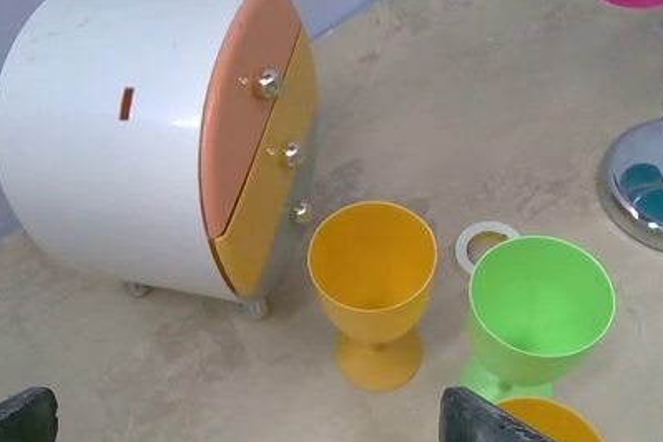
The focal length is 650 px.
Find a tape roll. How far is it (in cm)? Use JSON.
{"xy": [479, 231], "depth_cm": 59.6}
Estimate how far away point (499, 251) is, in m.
0.411
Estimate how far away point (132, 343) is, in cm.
61.3
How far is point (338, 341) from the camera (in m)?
0.577
